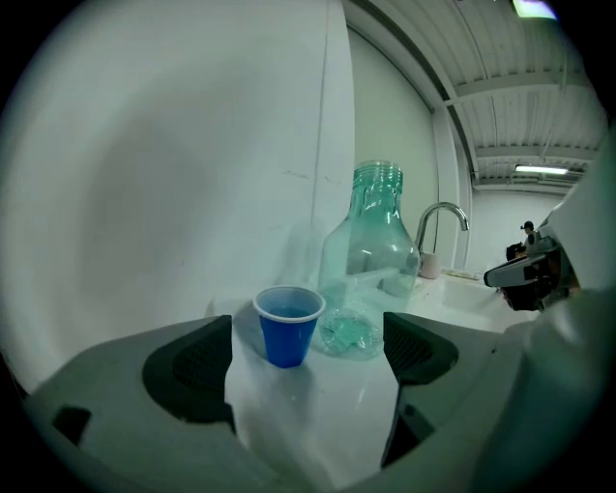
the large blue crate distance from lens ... not in view
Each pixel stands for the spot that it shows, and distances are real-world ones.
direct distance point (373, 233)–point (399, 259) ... 4 centimetres
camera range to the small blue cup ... 12 centimetres
